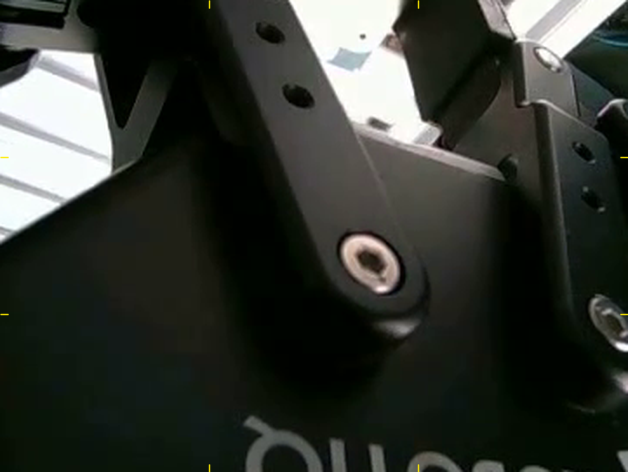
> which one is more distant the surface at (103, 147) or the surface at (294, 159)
the surface at (103, 147)
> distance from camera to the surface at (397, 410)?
71 mm
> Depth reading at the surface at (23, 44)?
109 mm
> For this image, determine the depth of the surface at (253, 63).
84 mm
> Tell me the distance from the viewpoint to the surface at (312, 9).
155 mm
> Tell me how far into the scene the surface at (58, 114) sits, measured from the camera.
296 mm
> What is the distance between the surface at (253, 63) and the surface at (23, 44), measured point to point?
47 mm
